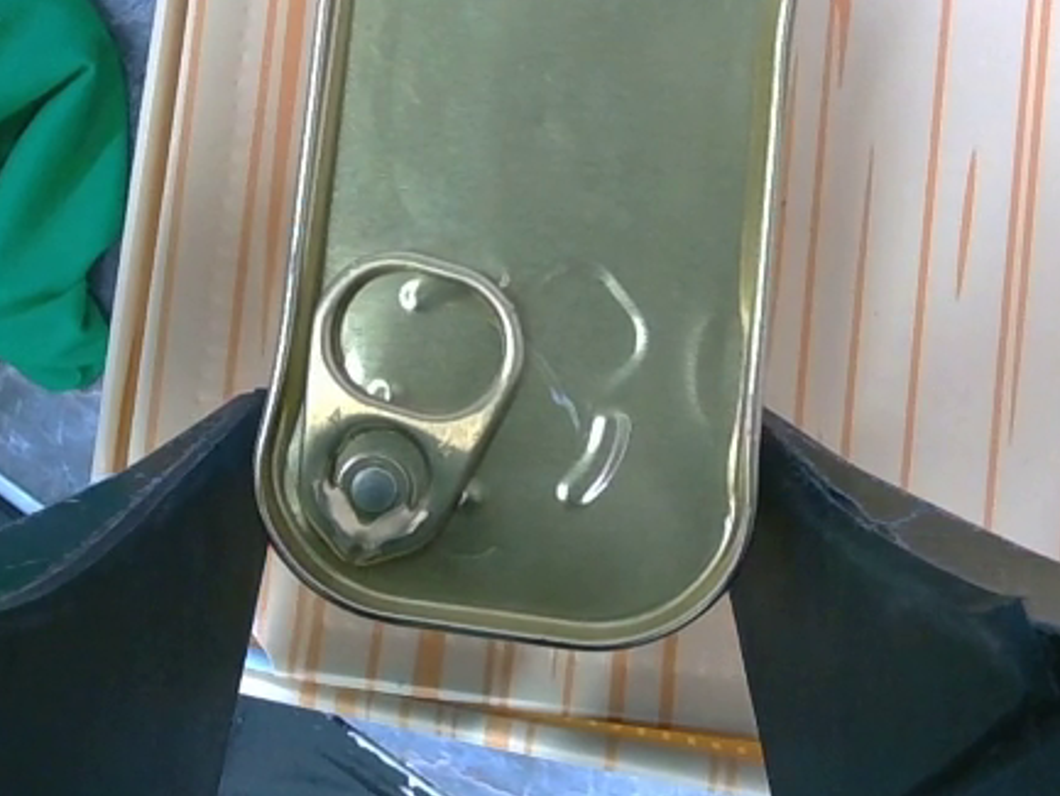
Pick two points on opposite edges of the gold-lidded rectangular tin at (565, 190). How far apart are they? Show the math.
Real size: about 5.3 cm
Opposite edges: (305, 163), (770, 213)
Size in pixels = sqrt((770 - 305)^2 + (213 - 163)^2) = 468 px
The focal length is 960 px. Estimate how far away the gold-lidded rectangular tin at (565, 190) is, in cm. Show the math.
Distance = focal length * real size / size in pixels = 960 * 5.3 / 468 = 10.9 cm
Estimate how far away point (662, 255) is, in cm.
10.7
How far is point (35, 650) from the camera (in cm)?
7.3
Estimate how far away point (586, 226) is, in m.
0.108
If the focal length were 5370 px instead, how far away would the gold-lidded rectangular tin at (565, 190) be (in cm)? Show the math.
Distance = focal length * real size / size in pixels = 5370 * 5.3 / 468 = 60.8 cm
